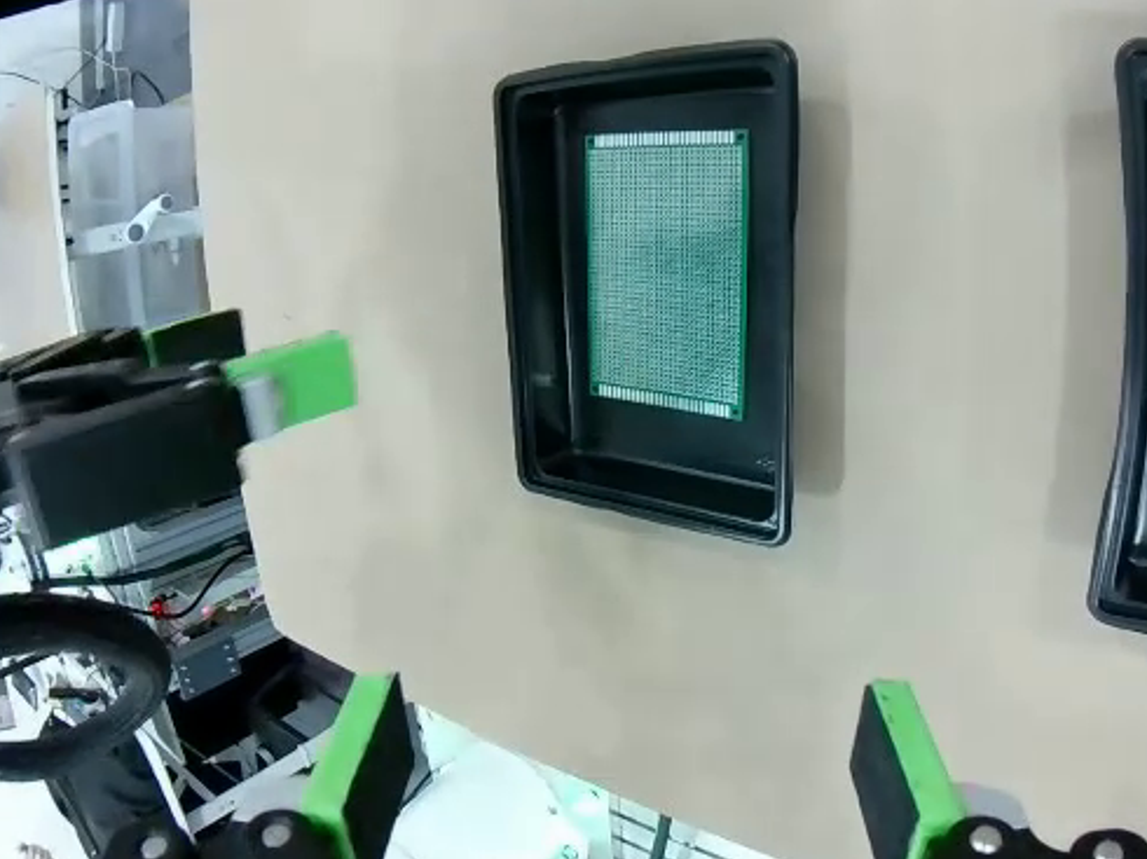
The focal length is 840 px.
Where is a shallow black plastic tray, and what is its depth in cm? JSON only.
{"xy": [696, 471], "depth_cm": 37.1}
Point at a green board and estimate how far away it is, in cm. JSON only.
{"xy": [663, 190], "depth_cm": 34.0}
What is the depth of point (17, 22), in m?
2.12
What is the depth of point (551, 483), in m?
0.39
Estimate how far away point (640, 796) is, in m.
0.46
